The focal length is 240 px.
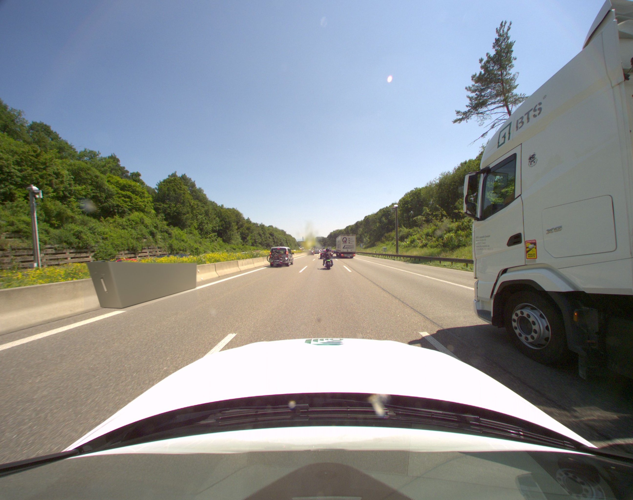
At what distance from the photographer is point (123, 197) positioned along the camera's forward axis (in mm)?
45798

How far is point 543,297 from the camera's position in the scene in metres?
3.24

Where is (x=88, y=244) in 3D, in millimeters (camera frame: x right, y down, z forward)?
(-28441, -540, 28950)

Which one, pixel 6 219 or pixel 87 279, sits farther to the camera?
pixel 6 219

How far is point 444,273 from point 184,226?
2431 inches

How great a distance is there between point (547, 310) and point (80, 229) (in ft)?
137

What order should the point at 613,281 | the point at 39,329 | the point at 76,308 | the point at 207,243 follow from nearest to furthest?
the point at 613,281 < the point at 39,329 < the point at 76,308 < the point at 207,243

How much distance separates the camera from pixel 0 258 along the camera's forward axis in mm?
21280

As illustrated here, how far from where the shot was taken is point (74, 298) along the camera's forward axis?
591cm

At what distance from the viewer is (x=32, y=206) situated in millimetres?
25586

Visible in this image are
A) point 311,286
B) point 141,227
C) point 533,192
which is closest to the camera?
point 533,192

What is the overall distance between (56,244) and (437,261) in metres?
40.3

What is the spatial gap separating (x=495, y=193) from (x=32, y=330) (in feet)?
28.6

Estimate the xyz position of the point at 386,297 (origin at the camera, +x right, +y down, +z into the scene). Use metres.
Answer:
(2.03, 1.49, 7.29)

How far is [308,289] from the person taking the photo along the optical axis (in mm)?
8959

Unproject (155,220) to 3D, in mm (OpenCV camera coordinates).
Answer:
(-30221, -5061, 43279)

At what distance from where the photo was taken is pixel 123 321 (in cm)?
529

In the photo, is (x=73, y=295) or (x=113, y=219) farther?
(x=113, y=219)

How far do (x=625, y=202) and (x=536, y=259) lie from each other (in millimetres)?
1062

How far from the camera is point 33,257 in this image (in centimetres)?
2364

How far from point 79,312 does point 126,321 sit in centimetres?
168

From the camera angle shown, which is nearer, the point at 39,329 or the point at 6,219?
the point at 39,329

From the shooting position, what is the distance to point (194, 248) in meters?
52.4
